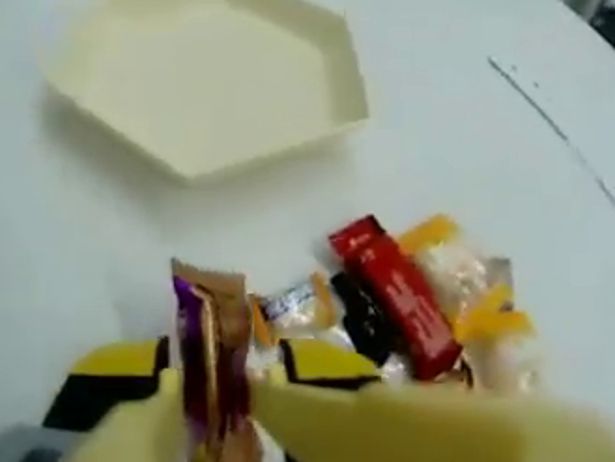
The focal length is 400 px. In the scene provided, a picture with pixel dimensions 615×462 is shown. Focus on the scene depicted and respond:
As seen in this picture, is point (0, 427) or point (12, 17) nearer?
point (0, 427)

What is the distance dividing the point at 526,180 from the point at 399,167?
12.6cm

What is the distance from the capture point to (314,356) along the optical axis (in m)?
0.102

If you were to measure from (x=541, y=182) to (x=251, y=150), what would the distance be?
0.246 meters

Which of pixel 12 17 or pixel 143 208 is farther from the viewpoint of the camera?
pixel 12 17

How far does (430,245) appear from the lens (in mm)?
214

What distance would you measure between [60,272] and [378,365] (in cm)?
16.2

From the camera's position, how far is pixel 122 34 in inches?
9.66

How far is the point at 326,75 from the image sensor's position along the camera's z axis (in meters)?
0.273

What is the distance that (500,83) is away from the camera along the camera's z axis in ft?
1.171

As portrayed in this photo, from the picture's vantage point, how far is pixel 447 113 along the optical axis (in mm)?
301

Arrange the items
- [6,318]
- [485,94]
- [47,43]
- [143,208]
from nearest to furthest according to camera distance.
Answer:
[6,318] < [143,208] < [47,43] < [485,94]

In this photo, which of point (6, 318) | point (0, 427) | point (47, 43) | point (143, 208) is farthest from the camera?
point (47, 43)

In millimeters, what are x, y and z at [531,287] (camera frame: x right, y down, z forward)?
(156, 44, 238)

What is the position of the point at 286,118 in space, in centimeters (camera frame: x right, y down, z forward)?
(-1.2, -7.1, 24.5)

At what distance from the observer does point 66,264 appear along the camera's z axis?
16.8 centimetres

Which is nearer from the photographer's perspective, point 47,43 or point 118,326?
point 118,326

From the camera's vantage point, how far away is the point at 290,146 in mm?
199

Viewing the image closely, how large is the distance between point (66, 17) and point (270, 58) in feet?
0.612

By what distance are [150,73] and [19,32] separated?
5.65 inches

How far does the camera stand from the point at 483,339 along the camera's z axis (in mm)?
193

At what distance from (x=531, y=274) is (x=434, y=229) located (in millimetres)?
90

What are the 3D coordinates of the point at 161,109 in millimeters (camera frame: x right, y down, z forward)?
(-90, -75, 224)
